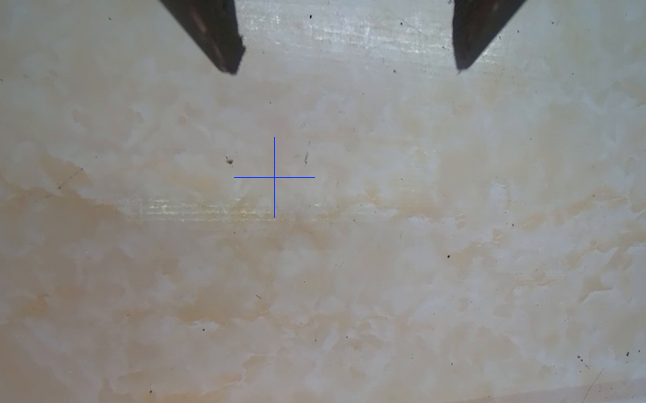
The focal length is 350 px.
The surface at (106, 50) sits 21.5 cm from the camera.
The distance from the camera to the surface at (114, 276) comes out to 21.0 cm.
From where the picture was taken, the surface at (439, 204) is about 22.5 cm away.
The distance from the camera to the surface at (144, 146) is 21.4 cm.
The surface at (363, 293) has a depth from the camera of 22.0 cm.
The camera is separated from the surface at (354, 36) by 22.5 cm.
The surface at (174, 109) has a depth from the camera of 21.6 cm.
